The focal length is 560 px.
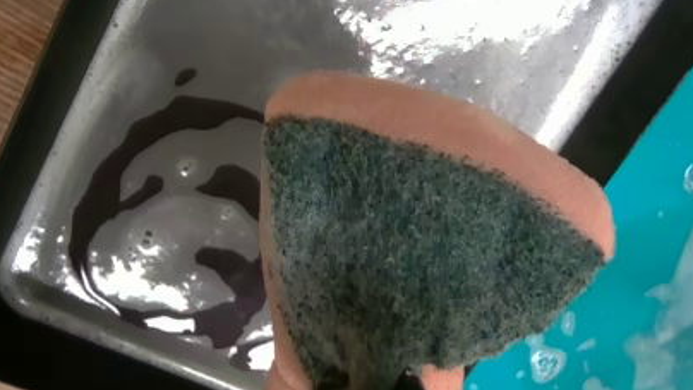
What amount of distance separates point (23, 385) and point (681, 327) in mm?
292

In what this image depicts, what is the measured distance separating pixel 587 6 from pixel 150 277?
0.21 meters

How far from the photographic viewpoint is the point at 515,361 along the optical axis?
0.27 m

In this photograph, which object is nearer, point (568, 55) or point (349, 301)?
point (349, 301)

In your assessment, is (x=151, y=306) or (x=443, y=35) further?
(x=151, y=306)

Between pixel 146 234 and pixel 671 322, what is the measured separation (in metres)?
0.25

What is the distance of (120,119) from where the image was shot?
0.21 metres

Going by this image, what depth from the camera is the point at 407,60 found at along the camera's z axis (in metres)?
0.21

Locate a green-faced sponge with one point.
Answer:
(421, 229)

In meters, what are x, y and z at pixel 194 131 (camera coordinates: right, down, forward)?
(-0.058, -0.024, 0.216)

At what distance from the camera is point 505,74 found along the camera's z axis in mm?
219

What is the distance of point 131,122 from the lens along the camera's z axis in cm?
21.2

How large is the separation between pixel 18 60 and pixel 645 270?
0.28 meters

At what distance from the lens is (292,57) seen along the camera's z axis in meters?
0.21

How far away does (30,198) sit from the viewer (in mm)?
214

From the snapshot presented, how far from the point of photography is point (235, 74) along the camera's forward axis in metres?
0.21

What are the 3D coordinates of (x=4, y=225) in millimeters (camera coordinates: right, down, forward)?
(-126, 11, 209)

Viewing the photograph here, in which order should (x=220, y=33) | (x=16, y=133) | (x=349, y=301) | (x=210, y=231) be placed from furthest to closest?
(x=210, y=231)
(x=220, y=33)
(x=16, y=133)
(x=349, y=301)
